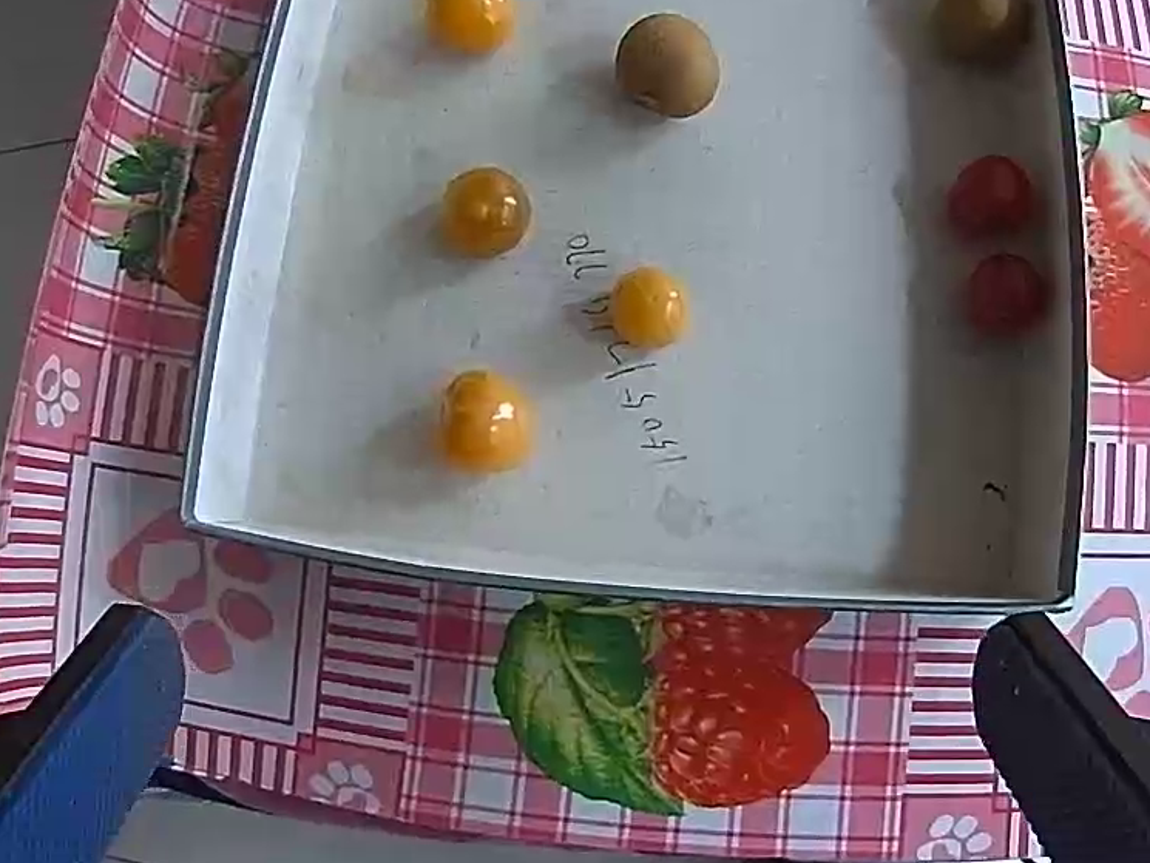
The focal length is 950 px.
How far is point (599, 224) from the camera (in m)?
0.247
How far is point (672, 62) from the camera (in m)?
0.230
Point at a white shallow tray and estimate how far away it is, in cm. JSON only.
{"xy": [851, 453], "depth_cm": 22.9}
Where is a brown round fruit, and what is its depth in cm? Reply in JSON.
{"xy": [661, 62], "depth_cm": 23.1}
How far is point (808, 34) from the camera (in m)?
0.254
